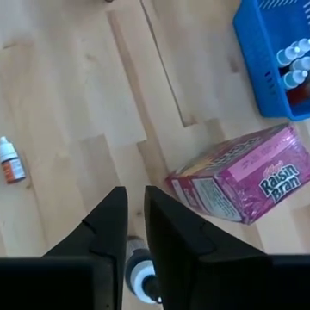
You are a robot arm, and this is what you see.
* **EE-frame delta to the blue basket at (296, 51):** 0.18 m to the right, 0.05 m up, 0.21 m forward
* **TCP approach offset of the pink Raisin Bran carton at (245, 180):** 0.07 m
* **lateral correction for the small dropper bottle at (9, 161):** Left
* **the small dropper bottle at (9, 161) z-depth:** 0.28 m
